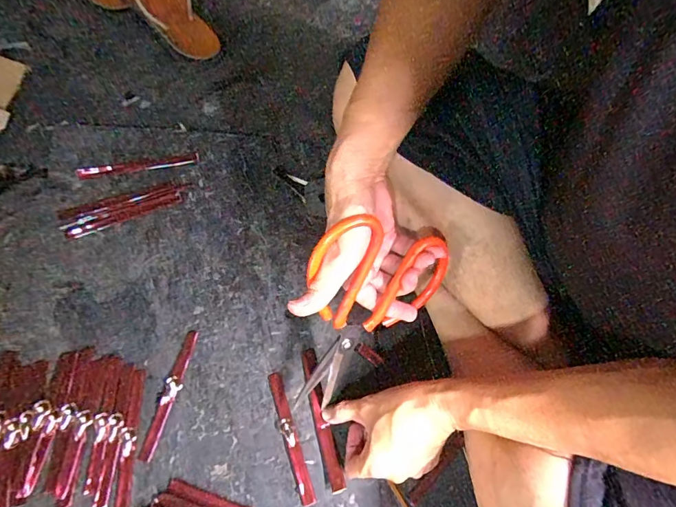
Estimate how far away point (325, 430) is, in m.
0.46
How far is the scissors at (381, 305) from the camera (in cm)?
39.7
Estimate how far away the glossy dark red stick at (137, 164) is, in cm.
53.9
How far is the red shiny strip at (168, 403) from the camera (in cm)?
46.4
